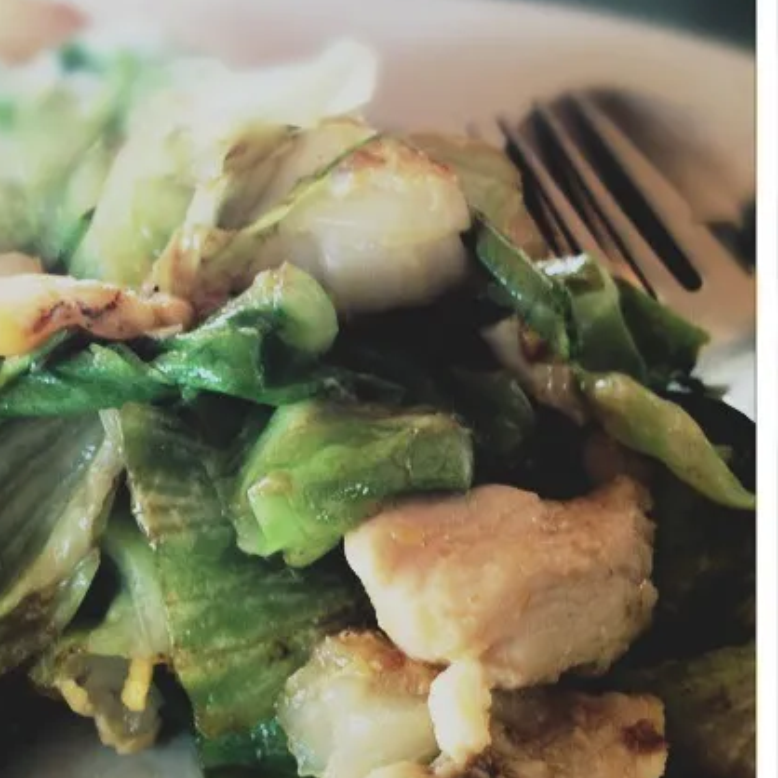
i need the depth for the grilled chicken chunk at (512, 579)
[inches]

9.3

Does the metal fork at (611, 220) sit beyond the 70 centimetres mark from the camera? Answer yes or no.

No.

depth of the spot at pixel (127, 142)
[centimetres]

28.2

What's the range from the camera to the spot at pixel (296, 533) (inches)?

9.3

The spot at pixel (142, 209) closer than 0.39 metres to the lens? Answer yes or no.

Yes.

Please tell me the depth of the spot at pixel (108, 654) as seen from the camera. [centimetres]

24.8

